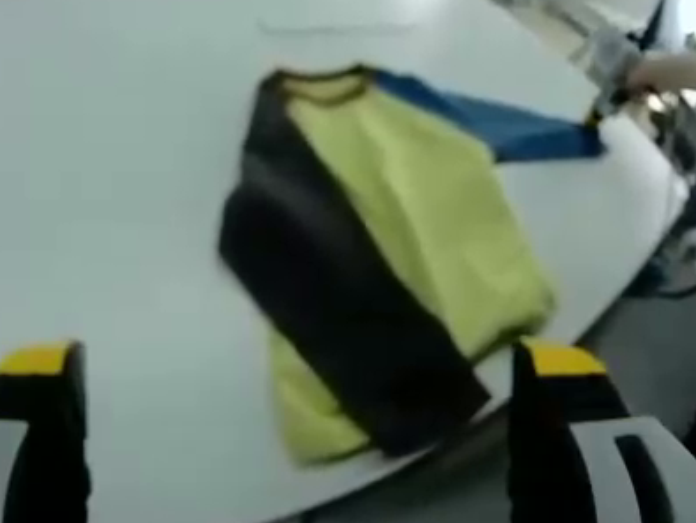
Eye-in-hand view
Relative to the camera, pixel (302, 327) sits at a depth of 27.7 cm.
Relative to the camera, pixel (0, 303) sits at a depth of 21.9 cm.
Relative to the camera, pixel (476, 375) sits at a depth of 27.0 cm.
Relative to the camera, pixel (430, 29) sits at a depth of 61.9 cm.
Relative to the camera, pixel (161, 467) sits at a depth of 20.9 cm.
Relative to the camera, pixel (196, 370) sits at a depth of 25.1 cm.
